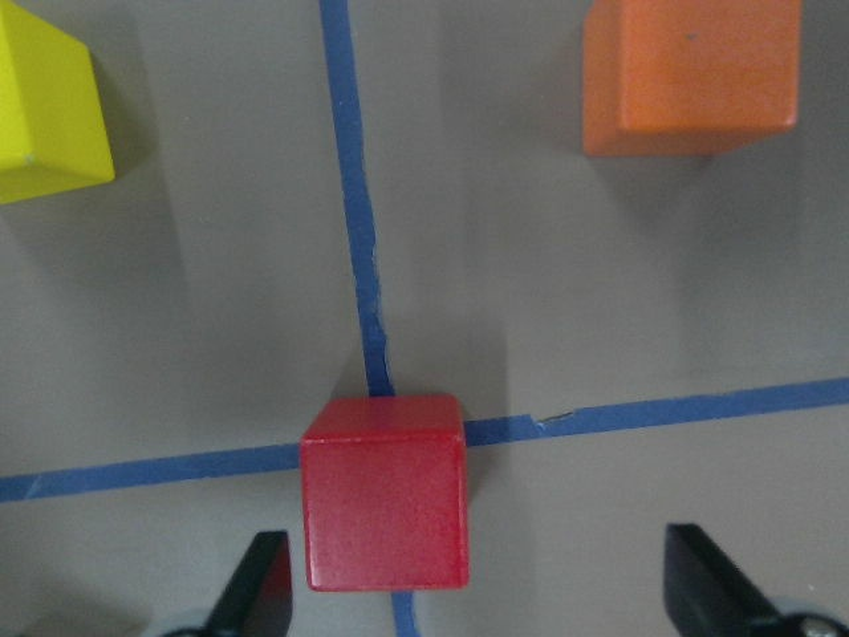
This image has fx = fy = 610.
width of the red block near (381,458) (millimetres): 49
